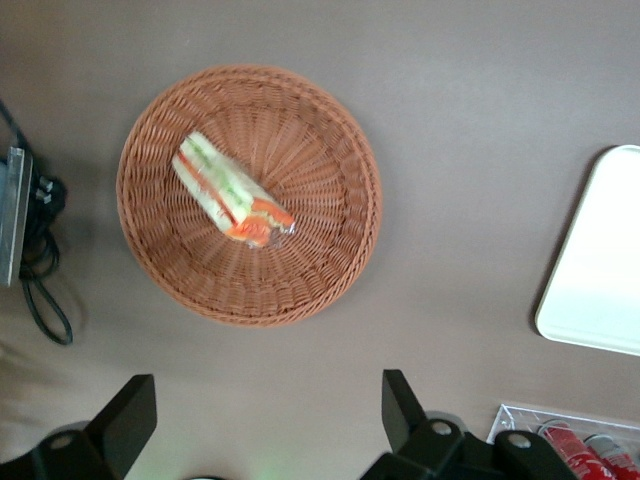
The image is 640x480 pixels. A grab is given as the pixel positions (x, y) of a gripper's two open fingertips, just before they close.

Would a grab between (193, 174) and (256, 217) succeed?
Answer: No

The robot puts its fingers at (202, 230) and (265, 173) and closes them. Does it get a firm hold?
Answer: Yes

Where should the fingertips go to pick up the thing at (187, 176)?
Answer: [[203, 220], [245, 167]]

